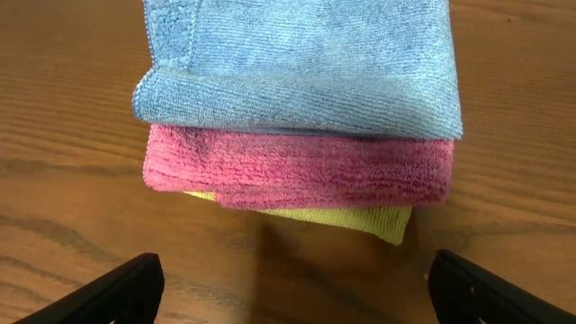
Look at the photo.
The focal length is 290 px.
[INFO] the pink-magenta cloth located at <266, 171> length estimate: 15.1 centimeters
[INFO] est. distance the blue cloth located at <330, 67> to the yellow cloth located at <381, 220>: 8.7 centimeters
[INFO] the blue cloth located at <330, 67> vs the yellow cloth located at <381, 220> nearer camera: the blue cloth
